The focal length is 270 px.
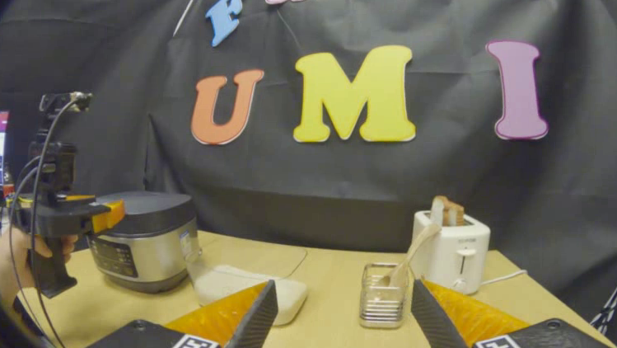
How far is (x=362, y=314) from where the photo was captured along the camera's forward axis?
37.2 centimetres

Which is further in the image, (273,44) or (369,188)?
(273,44)

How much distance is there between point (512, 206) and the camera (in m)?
0.553

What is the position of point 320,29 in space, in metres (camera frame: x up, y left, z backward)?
(0.534, -0.026, -0.768)

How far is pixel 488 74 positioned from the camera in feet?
1.751

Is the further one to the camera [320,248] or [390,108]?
[320,248]

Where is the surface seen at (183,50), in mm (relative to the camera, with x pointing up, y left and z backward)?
(641, 590, -1032)

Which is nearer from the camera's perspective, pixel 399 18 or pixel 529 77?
pixel 529 77

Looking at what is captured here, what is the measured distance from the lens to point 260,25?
0.885 metres

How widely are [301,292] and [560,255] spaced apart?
27.70 inches

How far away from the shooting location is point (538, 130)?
481 millimetres

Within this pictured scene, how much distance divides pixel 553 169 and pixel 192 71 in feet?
4.384

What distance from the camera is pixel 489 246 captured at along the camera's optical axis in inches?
23.61

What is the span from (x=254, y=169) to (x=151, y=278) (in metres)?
0.506

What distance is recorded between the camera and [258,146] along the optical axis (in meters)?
0.852

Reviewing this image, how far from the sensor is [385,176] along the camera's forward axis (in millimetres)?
682

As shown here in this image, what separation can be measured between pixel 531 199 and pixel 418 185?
0.322m
